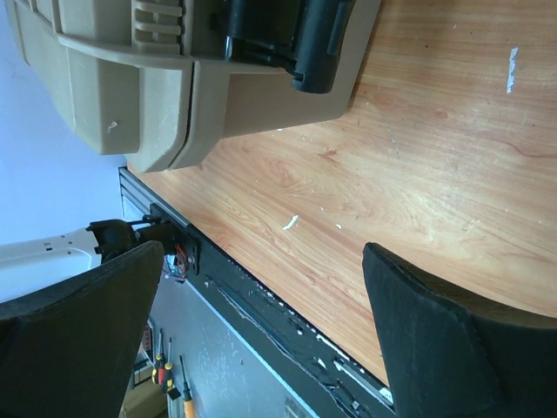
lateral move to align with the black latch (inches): right 0.5
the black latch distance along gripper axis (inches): 2.4
